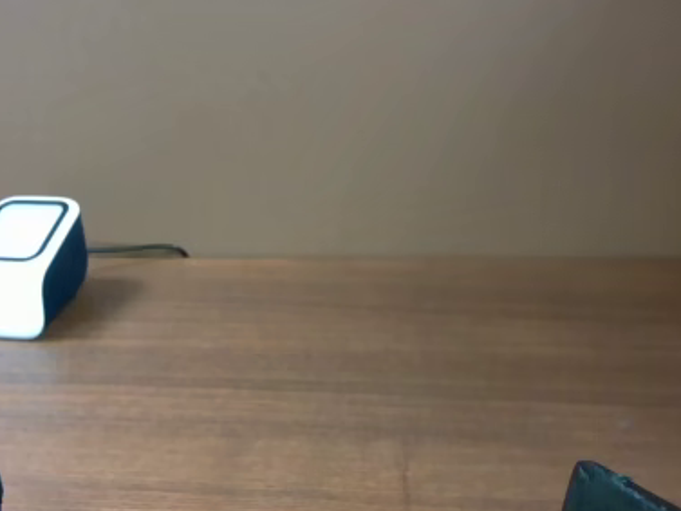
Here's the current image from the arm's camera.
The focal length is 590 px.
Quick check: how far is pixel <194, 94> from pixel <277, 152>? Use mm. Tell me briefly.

99 mm or so.

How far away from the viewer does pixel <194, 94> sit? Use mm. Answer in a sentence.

The depth is 566 mm.

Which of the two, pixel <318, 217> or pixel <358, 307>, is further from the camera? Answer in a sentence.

Pixel <318, 217> is more distant.

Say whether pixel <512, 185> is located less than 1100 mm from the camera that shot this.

yes

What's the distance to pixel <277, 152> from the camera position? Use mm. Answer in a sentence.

It's 594 mm away.

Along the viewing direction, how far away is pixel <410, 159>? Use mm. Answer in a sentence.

It's 605 mm away.

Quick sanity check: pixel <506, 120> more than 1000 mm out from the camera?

no

